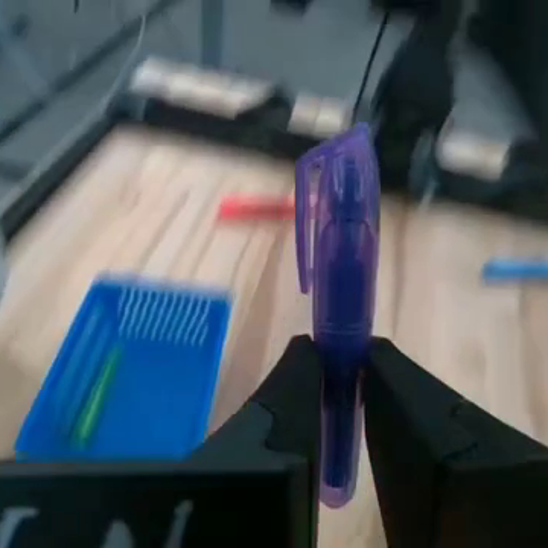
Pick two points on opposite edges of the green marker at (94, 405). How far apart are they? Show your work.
Real size ≈ 8.2 cm
Endpoints: (76, 445), (119, 352)
Apparent size = √((119 - 76)² + (445 - 352)²) = 102 px
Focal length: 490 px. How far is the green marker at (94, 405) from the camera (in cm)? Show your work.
Distance from the camera = focal length × real size / apparent size = 490 × 8.2 / 102 = 39.4 cm
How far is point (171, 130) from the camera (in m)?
0.645
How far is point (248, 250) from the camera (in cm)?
53.0
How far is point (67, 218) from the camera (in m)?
0.521
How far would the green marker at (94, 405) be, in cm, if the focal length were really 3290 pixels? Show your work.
Distance from the camera = focal length × real size / apparent size = 3290 × 8.2 / 102 = 264.5 cm
